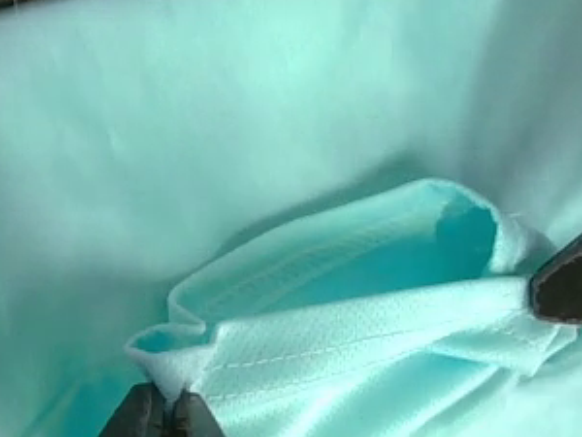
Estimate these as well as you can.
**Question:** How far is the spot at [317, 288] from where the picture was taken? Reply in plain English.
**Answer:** Its depth is about 19.4 cm.

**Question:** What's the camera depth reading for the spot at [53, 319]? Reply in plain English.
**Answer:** Its depth is about 17.4 cm.

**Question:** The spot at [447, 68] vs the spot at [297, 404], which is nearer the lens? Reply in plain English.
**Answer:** Going with the spot at [297, 404].

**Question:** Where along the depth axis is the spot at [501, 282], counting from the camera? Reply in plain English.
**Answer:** Estimated at 19.2 cm.

